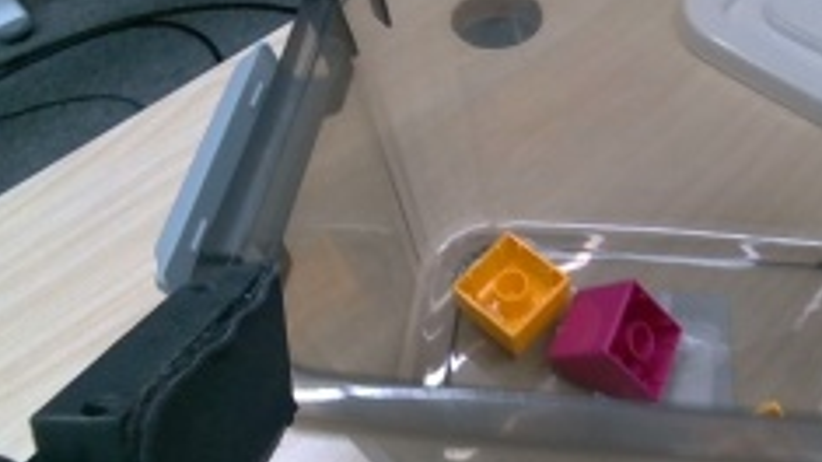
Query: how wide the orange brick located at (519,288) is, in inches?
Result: 1.5 inches
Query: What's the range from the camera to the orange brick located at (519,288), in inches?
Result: 11.4 inches
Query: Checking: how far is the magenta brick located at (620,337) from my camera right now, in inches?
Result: 10.6 inches
